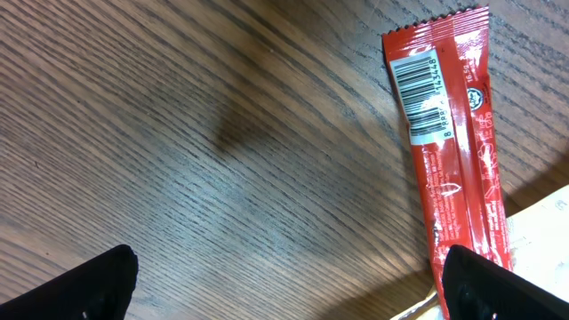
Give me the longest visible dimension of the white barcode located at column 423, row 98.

32 mm

